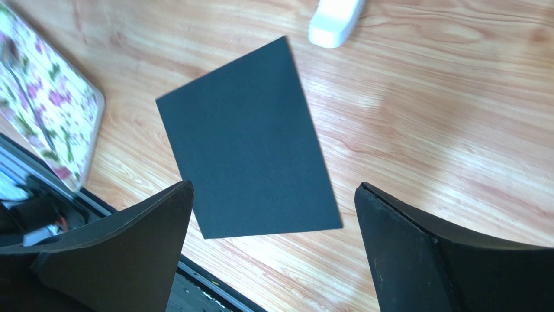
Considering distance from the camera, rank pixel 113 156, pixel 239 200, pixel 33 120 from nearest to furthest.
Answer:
pixel 239 200, pixel 113 156, pixel 33 120

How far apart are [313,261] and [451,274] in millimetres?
264

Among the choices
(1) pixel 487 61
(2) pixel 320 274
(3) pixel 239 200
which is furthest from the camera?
(3) pixel 239 200

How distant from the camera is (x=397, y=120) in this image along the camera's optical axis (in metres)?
0.240

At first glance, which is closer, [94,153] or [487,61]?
[487,61]

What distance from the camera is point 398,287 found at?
0.096 metres

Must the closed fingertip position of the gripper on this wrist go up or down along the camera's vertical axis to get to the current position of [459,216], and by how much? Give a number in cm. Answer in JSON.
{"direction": "down", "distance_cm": 3.5}

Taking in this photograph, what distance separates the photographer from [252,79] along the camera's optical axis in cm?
29.4

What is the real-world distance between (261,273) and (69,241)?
0.314 meters

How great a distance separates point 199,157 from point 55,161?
0.351 metres

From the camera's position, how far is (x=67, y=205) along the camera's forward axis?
0.527m

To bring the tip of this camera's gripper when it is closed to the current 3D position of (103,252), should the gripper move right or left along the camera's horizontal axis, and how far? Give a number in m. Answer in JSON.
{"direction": "left", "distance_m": 0.045}

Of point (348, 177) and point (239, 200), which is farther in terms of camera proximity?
point (239, 200)

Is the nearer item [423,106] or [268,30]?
[423,106]

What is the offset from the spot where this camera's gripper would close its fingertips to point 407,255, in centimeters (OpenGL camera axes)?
(4.4, -1.5, 6.0)

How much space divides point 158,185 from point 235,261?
156mm

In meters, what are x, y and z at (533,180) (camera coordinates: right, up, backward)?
(0.195, -0.019, -0.207)

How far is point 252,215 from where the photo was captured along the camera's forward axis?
33.8 centimetres

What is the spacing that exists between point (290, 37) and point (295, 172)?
5.29 inches

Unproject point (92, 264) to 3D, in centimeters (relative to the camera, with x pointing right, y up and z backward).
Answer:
(-4.5, -2.7, -6.9)

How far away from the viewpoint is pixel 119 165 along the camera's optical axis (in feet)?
1.437

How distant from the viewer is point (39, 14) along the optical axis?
17.23 inches

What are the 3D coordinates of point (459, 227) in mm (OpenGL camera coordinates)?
(57, -22, -85)

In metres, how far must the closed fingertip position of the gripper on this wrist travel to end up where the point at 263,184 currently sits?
0.171

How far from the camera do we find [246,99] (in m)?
0.302

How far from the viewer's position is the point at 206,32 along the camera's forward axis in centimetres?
30.6

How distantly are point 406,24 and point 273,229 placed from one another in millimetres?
244
